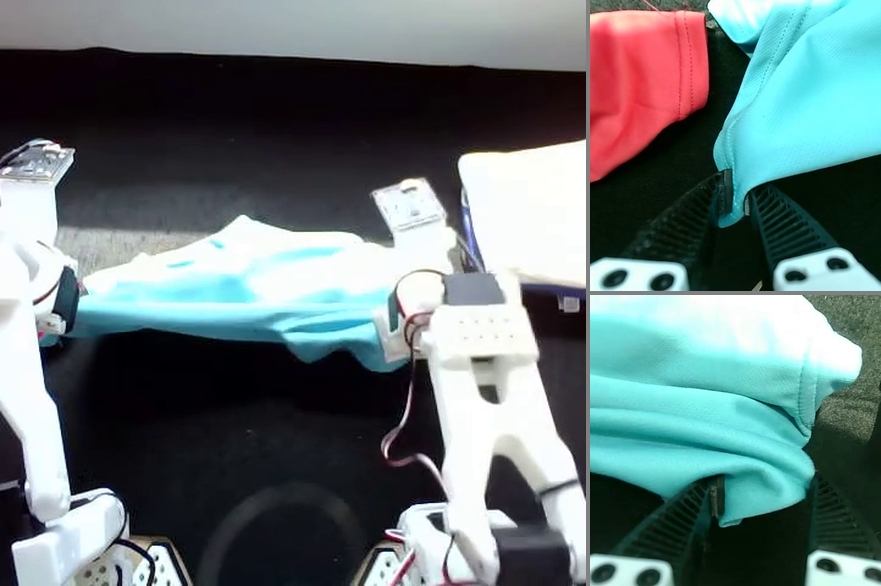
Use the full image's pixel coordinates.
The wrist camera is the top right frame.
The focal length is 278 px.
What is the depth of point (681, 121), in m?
0.196
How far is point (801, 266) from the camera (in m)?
0.077
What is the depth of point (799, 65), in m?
0.151
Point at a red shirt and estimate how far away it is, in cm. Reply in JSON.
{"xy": [625, 89], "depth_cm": 17.4}
